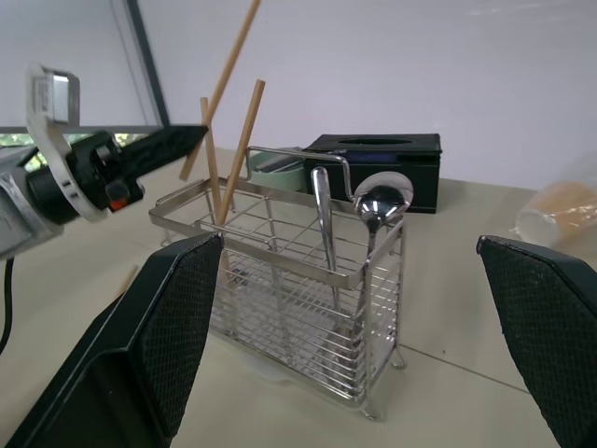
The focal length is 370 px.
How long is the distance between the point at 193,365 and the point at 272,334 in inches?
10.60

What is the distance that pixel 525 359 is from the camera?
3.12 inches

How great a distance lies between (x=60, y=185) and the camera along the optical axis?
26.0cm

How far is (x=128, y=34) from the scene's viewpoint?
100.5 centimetres

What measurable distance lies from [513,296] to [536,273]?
1.1 centimetres

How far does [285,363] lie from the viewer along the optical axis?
325mm

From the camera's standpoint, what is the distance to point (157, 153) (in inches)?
11.34

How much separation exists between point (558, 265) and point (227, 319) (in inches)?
12.82

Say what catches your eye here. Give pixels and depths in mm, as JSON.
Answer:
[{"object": "spoon", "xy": [377, 207], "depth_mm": 262}]

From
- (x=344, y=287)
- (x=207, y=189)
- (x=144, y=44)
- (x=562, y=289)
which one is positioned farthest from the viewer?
(x=144, y=44)

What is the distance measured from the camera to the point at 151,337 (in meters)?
0.06

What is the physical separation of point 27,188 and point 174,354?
0.862 feet

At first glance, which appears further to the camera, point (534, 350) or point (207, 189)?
point (207, 189)

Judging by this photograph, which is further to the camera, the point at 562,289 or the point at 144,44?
the point at 144,44

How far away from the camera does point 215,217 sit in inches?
13.11

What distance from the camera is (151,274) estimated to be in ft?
0.23

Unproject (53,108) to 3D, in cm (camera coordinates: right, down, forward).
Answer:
(-16.2, -7.8, 24.8)

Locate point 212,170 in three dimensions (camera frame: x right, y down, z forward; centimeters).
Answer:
(-6.5, -4.4, 30.0)
